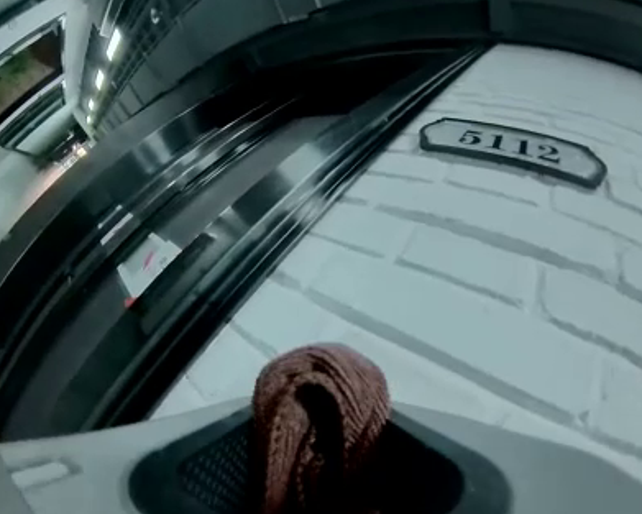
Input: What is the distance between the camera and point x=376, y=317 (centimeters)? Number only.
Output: 19.2
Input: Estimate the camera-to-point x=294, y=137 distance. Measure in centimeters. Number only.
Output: 106.6
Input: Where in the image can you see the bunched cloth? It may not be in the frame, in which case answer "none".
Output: x=317, y=419
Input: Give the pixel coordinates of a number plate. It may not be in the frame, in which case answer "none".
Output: x=514, y=150
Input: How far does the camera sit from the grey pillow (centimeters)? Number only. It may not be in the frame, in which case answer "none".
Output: none
